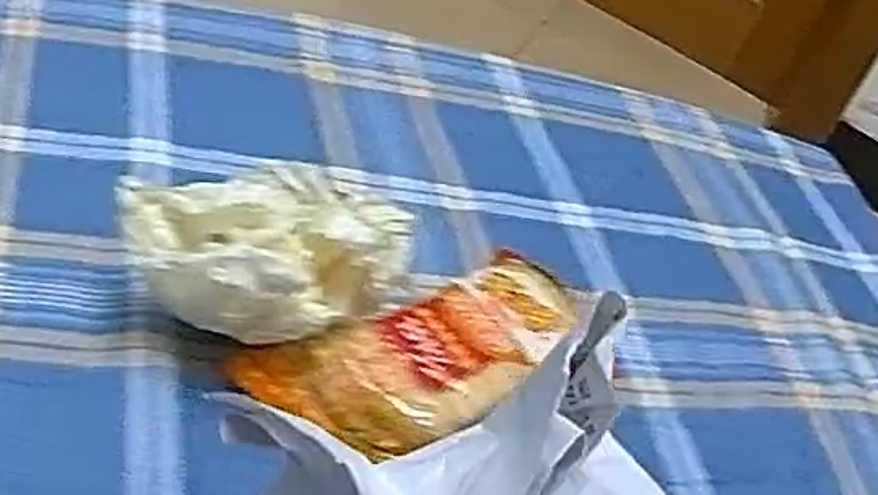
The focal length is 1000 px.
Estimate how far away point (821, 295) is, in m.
0.383
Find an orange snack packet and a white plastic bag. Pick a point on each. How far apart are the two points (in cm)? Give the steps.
Orange snack packet: pixel (392, 381), depth ≈ 24.5 cm
White plastic bag: pixel (283, 249), depth ≈ 23.3 cm
Difference across the image ≈ 4.0 cm
Depth difference = 24.5 − 23.3 = 1.2 cm
Distance = √(difference across the image² + depth difference²) = √(4.0² + 1.2²) = 4.2 cm
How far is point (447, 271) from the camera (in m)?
0.315
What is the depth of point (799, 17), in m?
1.870
